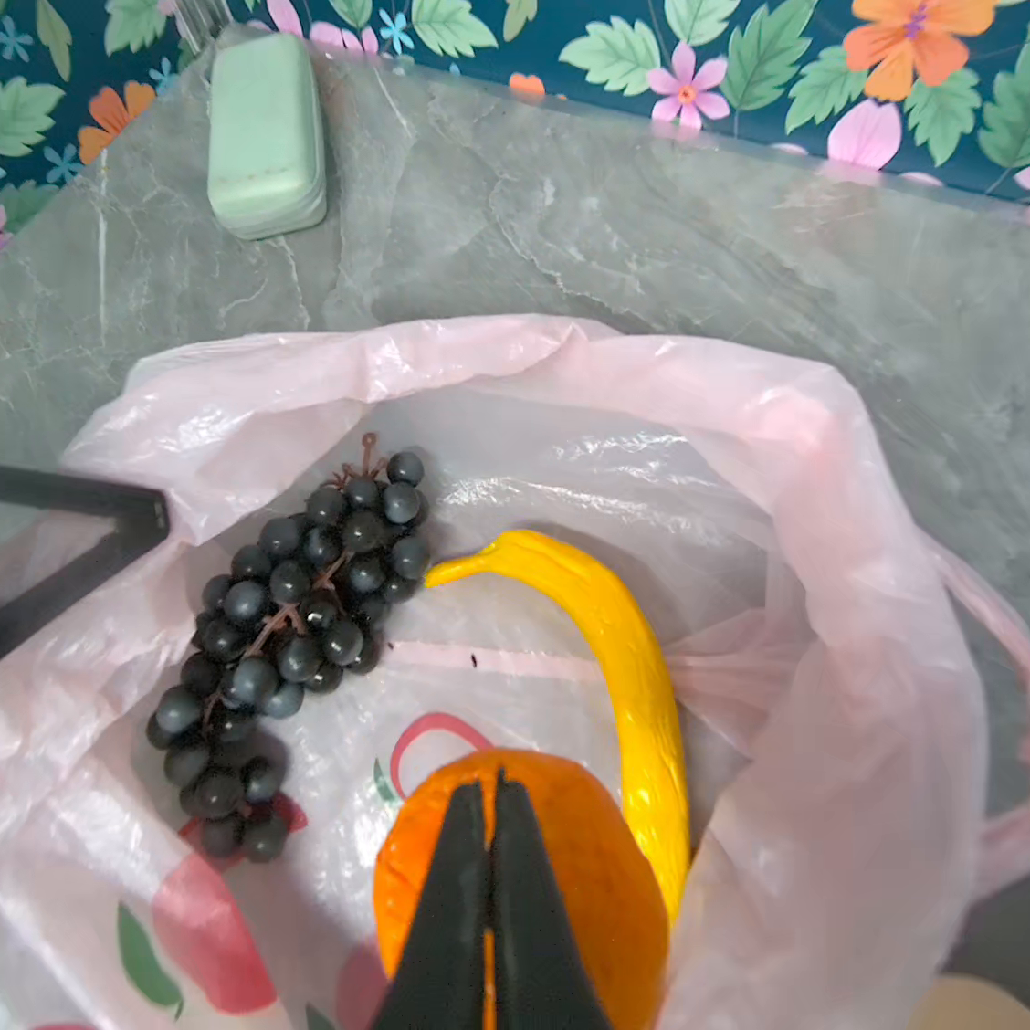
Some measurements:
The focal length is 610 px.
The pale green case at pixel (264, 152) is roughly 77 mm across.
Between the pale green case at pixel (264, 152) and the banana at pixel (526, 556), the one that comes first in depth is the banana.
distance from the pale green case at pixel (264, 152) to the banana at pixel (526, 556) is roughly 318 mm
